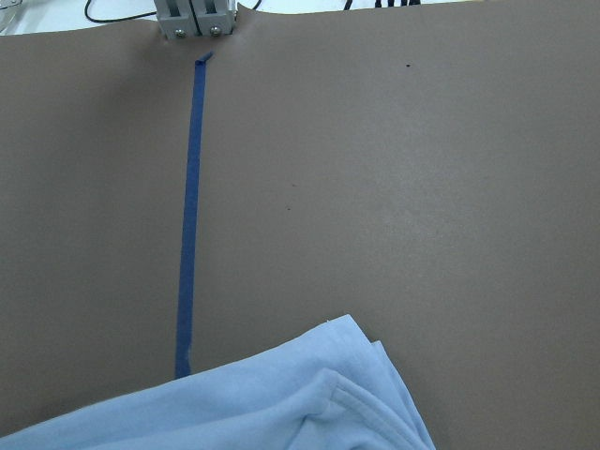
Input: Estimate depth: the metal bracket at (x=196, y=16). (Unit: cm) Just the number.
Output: 38.8
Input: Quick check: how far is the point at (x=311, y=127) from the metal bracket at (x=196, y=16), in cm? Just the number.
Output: 15.0
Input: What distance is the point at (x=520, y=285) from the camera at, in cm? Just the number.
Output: 29.2
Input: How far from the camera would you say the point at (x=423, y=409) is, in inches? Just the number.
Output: 10.3
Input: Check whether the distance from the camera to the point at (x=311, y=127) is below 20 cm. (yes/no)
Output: No
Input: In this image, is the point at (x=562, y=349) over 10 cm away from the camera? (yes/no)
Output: Yes
